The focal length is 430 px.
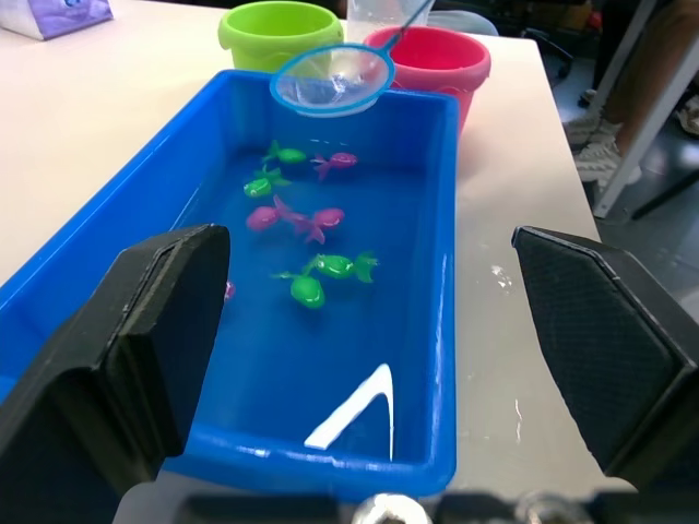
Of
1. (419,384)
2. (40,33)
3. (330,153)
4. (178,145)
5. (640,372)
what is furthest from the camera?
(40,33)

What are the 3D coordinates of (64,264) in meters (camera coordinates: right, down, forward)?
(-0.133, 0.001, 0.202)

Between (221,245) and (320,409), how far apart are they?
0.486 feet

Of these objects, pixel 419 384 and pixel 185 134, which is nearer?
pixel 419 384

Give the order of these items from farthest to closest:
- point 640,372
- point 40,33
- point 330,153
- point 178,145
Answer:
point 40,33
point 330,153
point 178,145
point 640,372

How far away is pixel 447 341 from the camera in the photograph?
0.178 meters

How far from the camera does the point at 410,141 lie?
33.5 cm

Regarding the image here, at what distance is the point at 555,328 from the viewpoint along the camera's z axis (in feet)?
0.269

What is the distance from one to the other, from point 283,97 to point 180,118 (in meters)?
0.071

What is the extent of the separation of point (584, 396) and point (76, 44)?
2.375 feet

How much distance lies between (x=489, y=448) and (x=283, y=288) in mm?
146

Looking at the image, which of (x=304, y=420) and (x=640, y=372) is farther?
(x=304, y=420)

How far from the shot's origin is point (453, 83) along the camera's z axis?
0.332 metres

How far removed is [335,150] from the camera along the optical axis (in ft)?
1.158

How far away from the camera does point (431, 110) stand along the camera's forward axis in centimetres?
31.8

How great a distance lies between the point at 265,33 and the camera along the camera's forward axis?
43.8 centimetres

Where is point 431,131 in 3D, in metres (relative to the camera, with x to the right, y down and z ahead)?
(0.065, -0.101, 0.327)

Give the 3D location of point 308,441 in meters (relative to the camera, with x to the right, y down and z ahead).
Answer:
(-0.018, 0.085, 0.204)

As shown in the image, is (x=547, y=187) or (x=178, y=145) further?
(x=547, y=187)

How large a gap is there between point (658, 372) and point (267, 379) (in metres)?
0.195

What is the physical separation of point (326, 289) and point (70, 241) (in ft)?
0.452

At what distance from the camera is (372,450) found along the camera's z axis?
7.93 inches

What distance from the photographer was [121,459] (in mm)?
62
